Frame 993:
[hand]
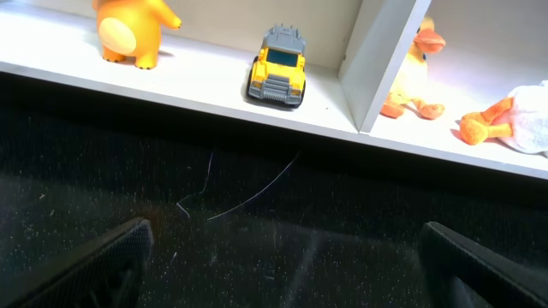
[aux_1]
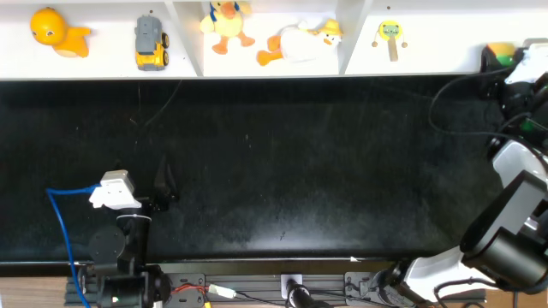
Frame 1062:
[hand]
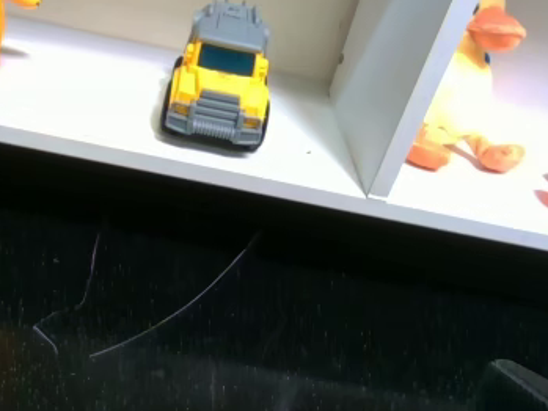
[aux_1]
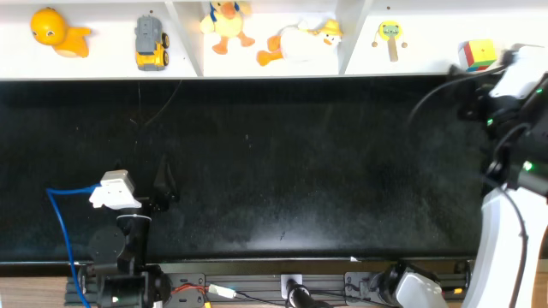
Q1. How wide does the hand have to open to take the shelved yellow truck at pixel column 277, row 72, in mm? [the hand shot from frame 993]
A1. To grasp the shelved yellow truck at pixel column 277, row 72, the gripper must open about 52 mm.

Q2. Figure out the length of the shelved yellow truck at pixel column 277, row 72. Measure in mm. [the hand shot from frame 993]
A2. The span of the shelved yellow truck at pixel column 277, row 72 along its longest direction is 82 mm.

